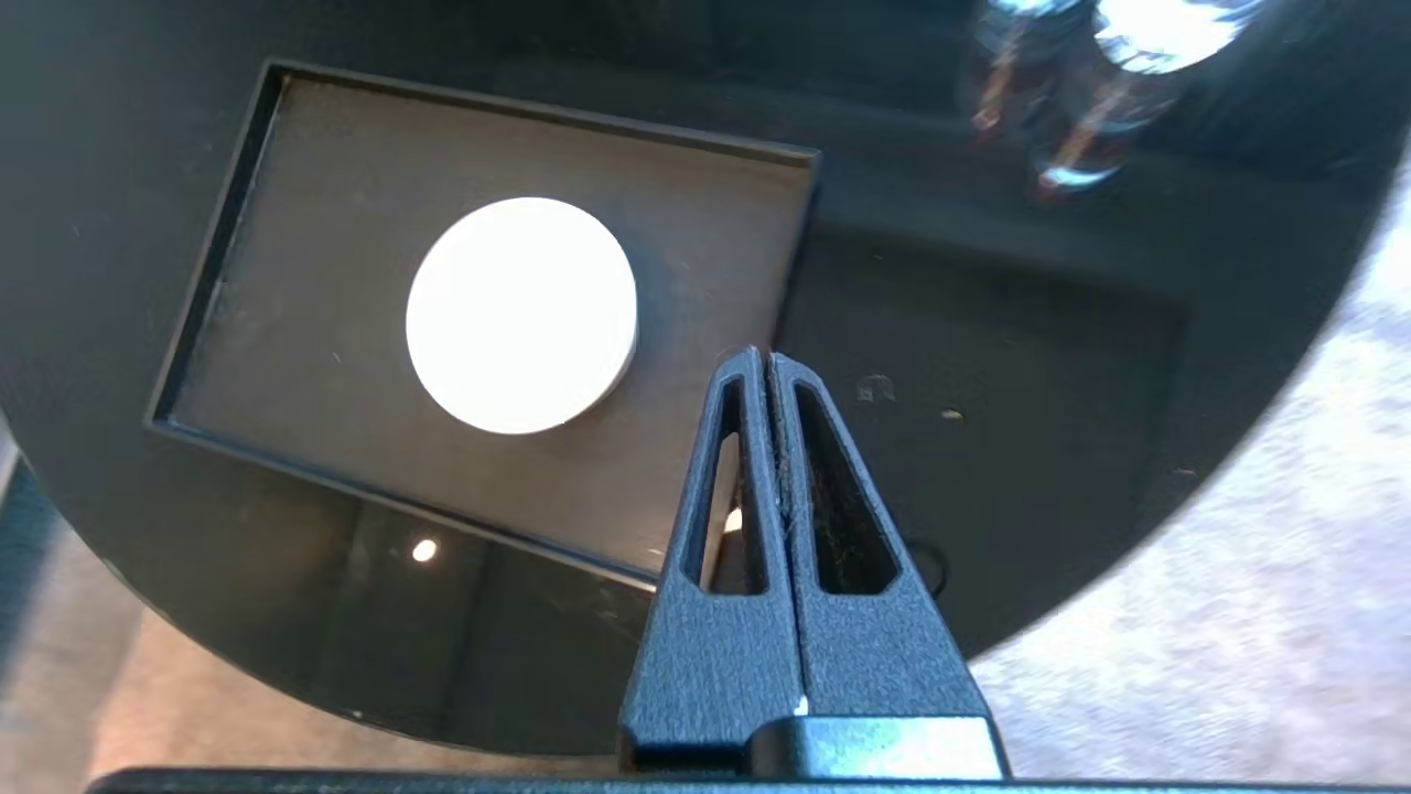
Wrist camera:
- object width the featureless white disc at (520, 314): 13.0 cm.
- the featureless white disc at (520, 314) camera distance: 38.1 cm.
